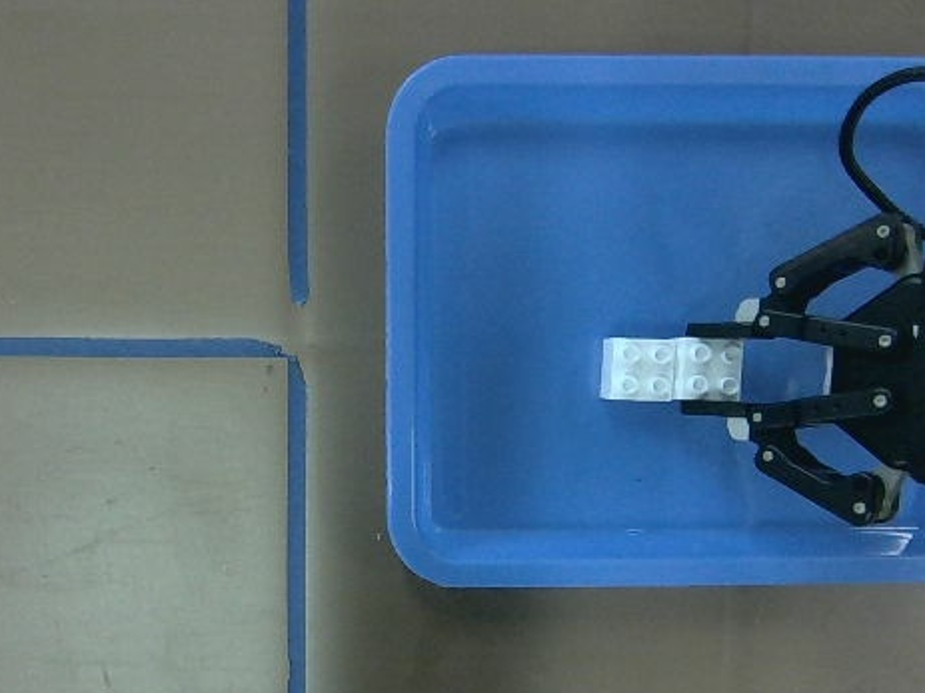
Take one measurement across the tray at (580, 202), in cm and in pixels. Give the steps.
Actual span ~ 26.3 cm
Edges: (679, 59), (682, 584)
Span in pixels = sqrt((682 - 679)**2 + (584 - 59)**2) = 525 px
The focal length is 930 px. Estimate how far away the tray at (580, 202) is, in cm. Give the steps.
Distance from the camera = focal length * actual span / span in pixels = 930 * 26.3 / 525 = 46.6 cm
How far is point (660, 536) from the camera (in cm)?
50.4
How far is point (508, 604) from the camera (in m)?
0.51
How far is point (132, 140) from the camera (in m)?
0.49
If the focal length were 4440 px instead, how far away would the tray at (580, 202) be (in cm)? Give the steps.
Distance from the camera = focal length * actual span / span in pixels = 4440 * 26.3 / 525 = 222.4 cm
